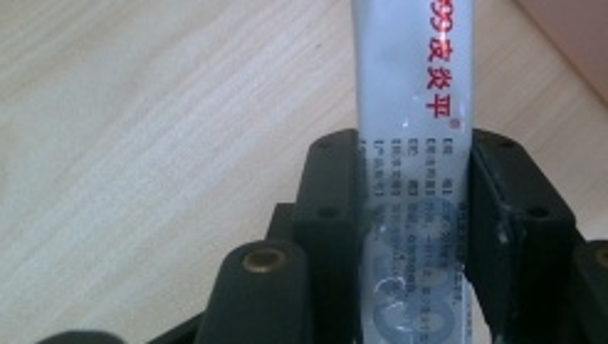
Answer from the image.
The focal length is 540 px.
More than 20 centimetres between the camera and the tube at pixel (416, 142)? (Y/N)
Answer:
N
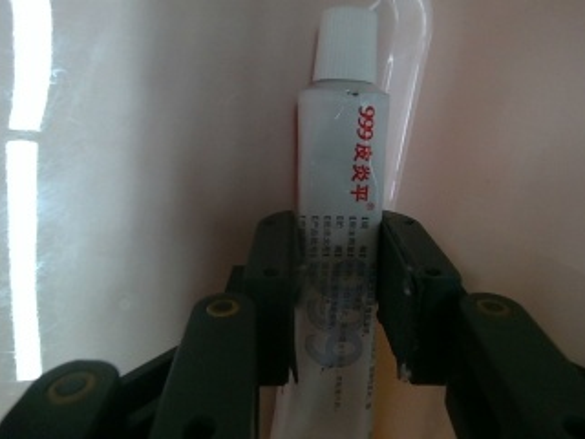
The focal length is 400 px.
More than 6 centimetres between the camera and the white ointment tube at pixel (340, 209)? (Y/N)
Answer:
Y
